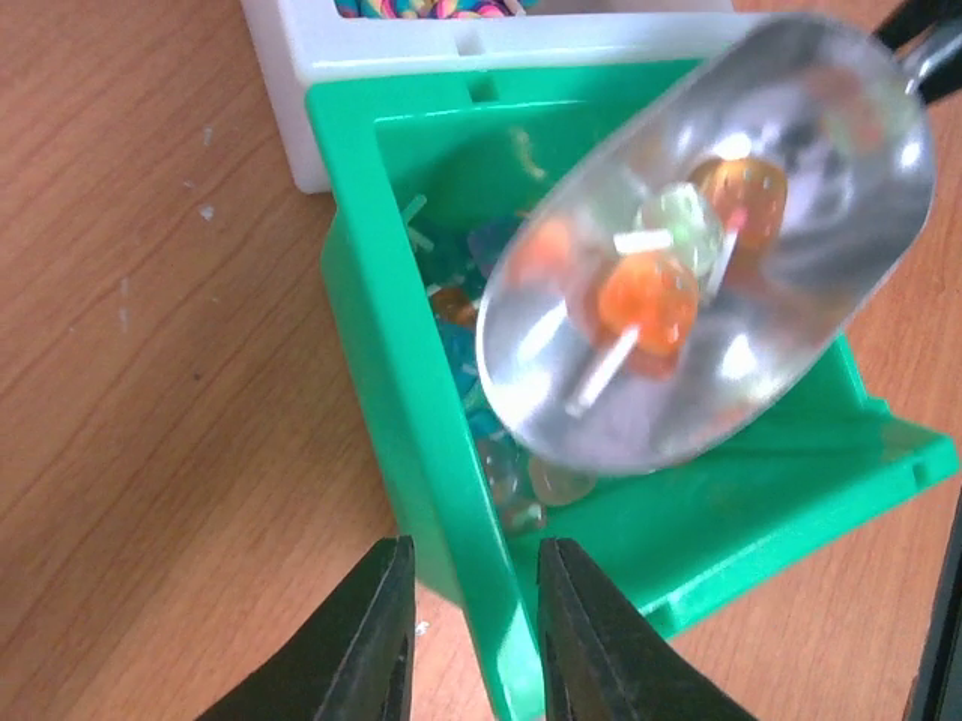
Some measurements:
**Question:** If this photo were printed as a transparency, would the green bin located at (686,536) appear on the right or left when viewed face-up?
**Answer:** Right.

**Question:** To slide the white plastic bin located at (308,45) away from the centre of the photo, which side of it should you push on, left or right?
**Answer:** Right.

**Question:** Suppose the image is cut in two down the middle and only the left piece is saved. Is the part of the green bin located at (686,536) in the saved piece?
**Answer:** No.

